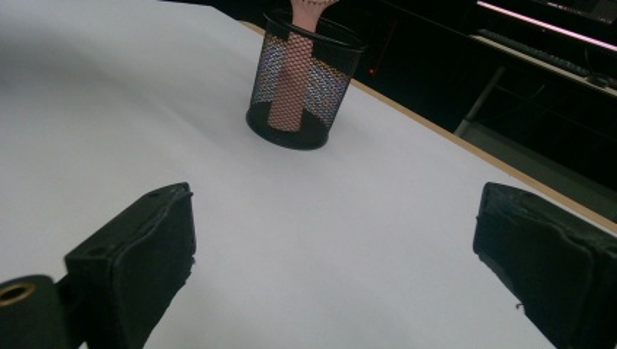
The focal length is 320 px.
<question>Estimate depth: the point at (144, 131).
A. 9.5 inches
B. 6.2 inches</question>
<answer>A</answer>
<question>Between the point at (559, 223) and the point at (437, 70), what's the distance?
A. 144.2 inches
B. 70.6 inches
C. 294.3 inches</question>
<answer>B</answer>
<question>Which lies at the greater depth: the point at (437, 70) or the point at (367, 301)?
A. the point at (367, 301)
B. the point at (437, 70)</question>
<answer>B</answer>
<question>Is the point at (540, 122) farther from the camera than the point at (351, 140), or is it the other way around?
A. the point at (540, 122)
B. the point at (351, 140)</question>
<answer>A</answer>
